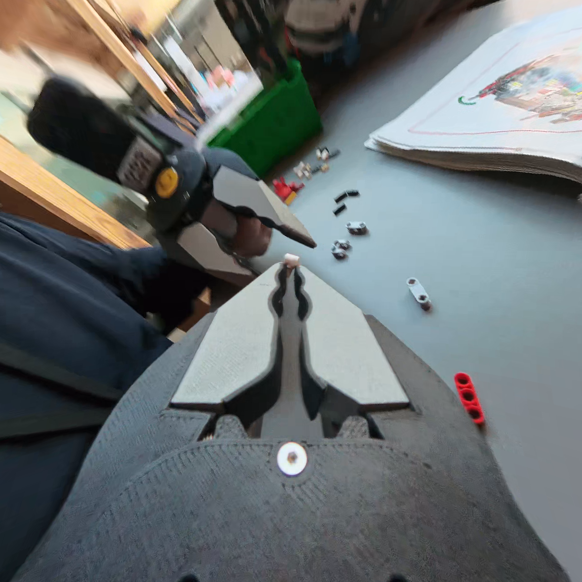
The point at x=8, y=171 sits 0.66 meters from the camera.
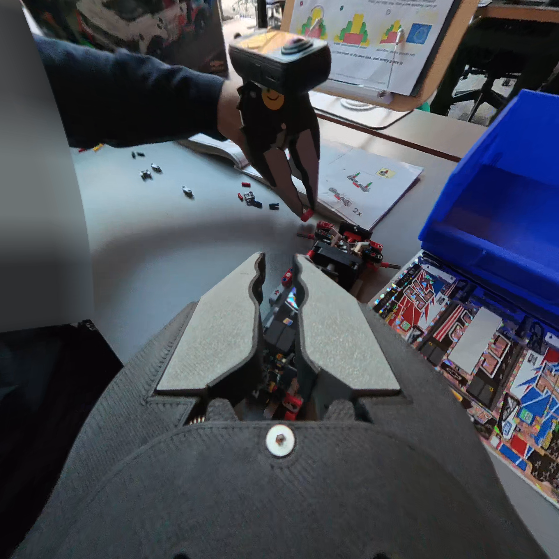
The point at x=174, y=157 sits 0.46 meters from the camera.
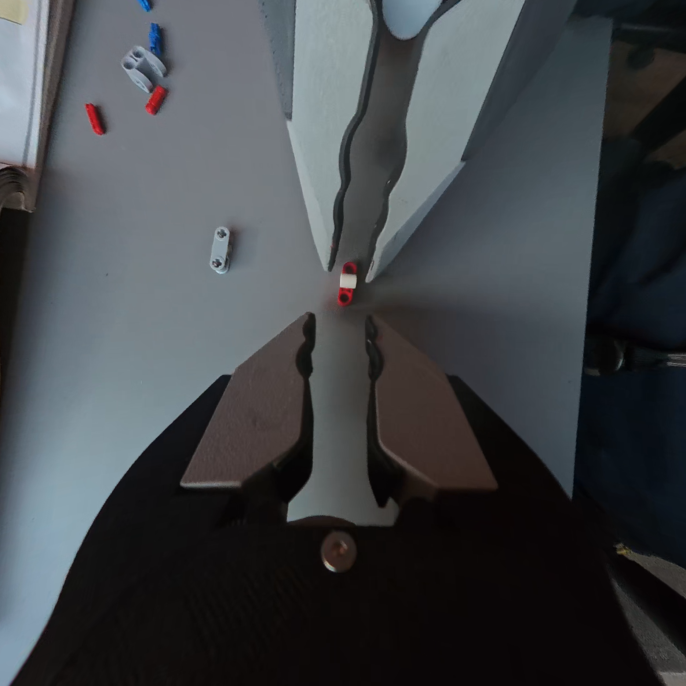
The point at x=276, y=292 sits 0.16 meters from the camera.
